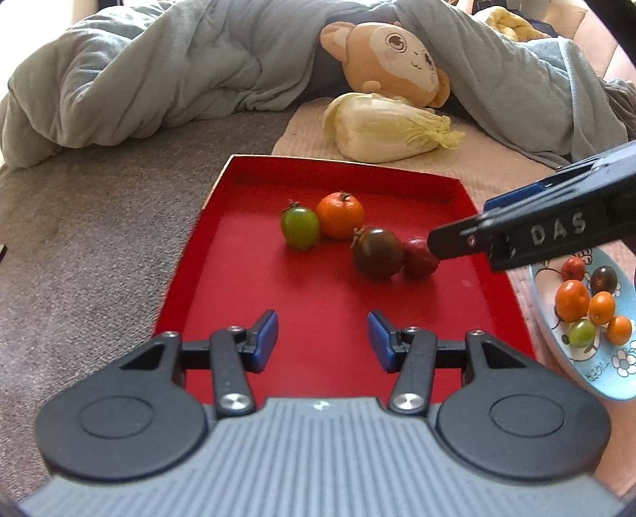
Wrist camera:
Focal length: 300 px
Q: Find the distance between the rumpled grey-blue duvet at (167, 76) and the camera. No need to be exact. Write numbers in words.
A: thirty-three centimetres
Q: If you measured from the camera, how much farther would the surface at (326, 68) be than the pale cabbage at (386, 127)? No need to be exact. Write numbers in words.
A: twelve centimetres
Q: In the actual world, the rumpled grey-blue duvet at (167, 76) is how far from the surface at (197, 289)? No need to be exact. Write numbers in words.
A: thirty-two centimetres
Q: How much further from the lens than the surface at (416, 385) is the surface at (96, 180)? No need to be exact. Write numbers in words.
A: twenty-five centimetres
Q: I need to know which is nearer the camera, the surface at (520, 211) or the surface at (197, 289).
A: the surface at (520, 211)
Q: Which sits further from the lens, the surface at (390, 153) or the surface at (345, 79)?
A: the surface at (345, 79)
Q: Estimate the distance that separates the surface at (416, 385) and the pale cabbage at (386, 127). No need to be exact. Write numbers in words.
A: thirty centimetres
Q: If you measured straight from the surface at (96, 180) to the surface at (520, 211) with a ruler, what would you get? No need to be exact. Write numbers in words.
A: forty-five centimetres
